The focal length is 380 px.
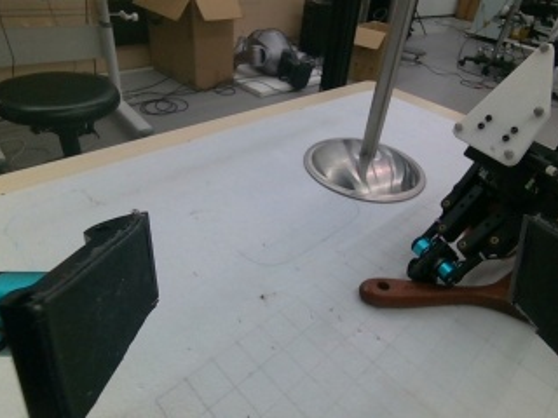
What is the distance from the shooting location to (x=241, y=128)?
0.52 m

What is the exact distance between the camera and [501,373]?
250 mm

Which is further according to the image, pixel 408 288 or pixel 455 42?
pixel 455 42

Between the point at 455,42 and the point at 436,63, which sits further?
the point at 455,42

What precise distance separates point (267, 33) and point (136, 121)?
1.17 metres

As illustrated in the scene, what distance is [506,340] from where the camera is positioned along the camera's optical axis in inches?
10.73

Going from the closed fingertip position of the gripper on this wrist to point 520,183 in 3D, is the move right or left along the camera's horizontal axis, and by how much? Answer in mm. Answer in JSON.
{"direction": "right", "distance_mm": 149}

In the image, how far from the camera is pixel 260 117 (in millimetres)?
552

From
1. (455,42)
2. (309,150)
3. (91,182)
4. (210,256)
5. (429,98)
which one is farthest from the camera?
(455,42)

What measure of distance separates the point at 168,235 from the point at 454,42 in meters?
4.86

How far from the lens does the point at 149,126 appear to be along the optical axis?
167.6 centimetres

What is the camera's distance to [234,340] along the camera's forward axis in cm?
25.3

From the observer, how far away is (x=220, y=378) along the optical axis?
22.9cm

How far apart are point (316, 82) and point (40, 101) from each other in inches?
71.67

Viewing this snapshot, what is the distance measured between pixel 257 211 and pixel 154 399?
7.72 inches

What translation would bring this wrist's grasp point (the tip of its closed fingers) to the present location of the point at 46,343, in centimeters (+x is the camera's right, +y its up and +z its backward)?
(-4.9, -1.4, 5.5)

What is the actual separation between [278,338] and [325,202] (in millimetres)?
174

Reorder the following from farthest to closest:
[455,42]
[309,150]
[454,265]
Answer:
[455,42] > [309,150] > [454,265]

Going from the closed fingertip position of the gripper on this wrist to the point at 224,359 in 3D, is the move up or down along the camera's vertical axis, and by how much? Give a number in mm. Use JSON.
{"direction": "down", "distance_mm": 89}

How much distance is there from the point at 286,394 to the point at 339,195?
0.750 ft

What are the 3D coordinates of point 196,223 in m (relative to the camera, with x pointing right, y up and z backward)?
(-0.076, -0.013, -0.350)

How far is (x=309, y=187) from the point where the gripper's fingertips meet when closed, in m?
0.30

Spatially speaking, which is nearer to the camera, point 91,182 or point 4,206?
point 4,206

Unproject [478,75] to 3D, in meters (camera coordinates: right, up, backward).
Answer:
(1.739, 1.163, -3.198)

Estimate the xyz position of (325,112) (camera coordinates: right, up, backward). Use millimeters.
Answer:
(74, 154, -595)

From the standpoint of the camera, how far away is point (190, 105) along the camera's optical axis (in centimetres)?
205.4

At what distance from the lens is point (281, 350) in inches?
9.81
